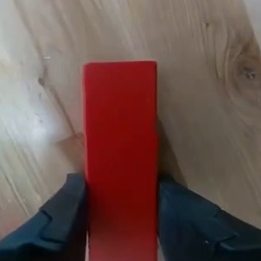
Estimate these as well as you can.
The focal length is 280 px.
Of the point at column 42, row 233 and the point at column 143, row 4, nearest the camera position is the point at column 42, row 233.
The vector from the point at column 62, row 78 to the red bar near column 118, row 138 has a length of 31 mm.
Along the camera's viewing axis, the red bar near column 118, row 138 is 95 mm out.
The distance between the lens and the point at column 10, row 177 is 104 mm.
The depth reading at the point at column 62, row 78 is 102 mm.
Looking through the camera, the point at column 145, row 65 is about 93 mm away.
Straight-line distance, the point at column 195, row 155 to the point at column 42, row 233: 67 mm.
